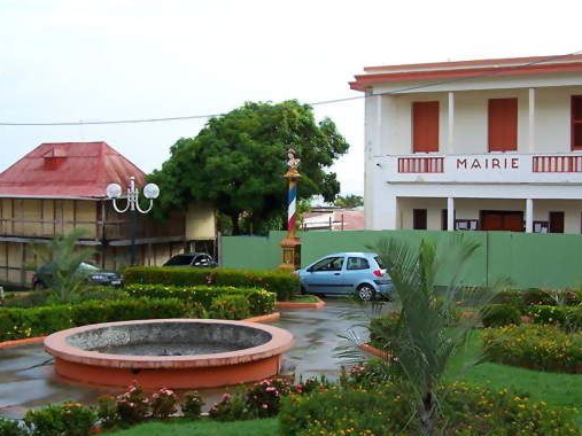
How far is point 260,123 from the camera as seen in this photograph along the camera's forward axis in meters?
33.2

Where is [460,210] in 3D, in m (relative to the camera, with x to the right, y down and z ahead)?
(6.20, -0.27, 27.50)

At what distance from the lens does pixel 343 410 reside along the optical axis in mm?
7374

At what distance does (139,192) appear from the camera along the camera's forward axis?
1378 inches

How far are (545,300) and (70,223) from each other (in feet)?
79.8

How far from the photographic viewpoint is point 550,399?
9.44m

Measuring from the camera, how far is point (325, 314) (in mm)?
19691

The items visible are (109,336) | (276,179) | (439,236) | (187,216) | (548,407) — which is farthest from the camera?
(187,216)

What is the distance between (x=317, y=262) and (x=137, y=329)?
34.0 ft

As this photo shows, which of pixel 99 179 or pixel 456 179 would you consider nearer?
pixel 456 179

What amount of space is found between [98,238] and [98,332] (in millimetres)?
20864

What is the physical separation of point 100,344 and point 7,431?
655cm

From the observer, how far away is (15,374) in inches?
485

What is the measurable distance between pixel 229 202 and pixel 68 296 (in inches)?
650

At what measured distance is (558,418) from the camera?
23.5 feet

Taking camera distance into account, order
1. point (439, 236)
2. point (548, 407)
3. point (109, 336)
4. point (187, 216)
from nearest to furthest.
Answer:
point (548, 407) → point (109, 336) → point (439, 236) → point (187, 216)

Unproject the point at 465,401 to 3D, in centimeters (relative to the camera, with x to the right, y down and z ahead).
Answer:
(179, 188, 770)

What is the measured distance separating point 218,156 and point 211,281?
1030 cm

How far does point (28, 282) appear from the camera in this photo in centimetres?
3705

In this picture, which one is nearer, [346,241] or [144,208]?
[346,241]

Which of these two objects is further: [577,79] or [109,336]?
[577,79]

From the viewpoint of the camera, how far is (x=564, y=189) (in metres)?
24.2

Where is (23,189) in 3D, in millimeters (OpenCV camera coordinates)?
(-12958, -1359, 37200)
